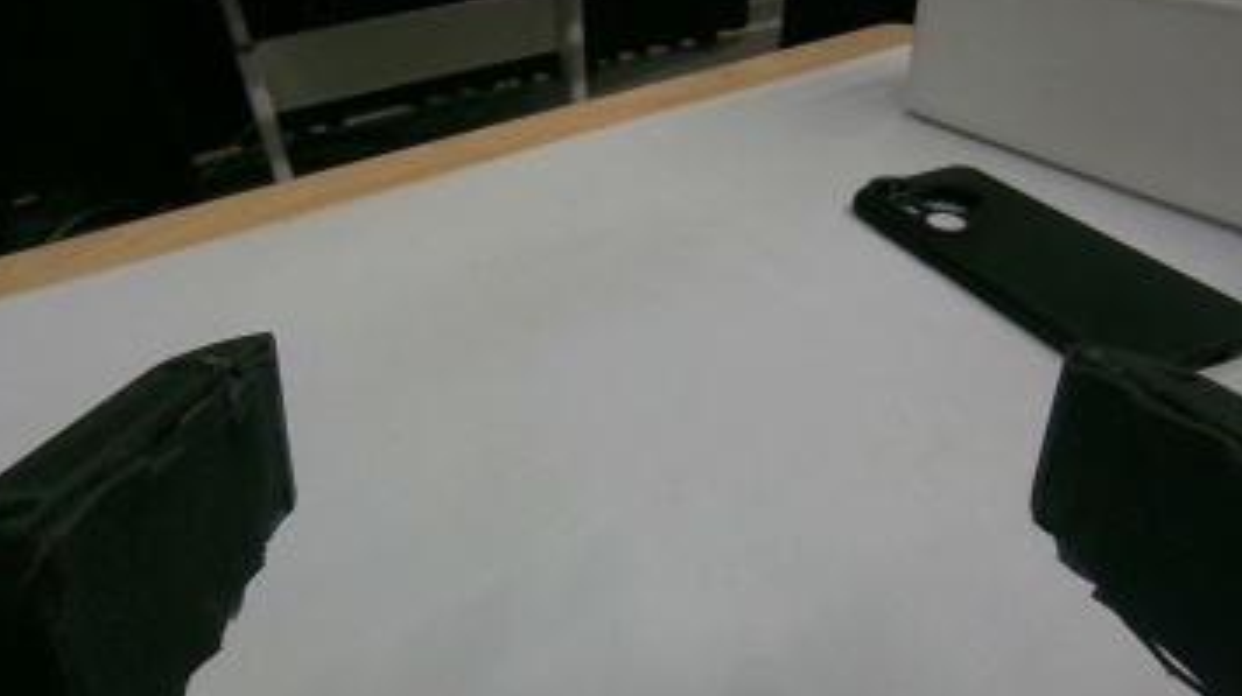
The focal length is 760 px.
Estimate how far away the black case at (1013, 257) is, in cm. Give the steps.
Physical span: about 16.2 cm
Opposite edges: (870, 184), (1222, 363)
Span in pixels = sqrt((1222 - 870)^2 + (363 - 184)^2) = 395 px
Depth = focal length * physical span / span in pixels = 760 * 16.2 / 395 = 31.2 cm
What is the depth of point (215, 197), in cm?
181.9
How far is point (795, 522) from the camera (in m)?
0.231
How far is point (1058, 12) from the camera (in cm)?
37.9
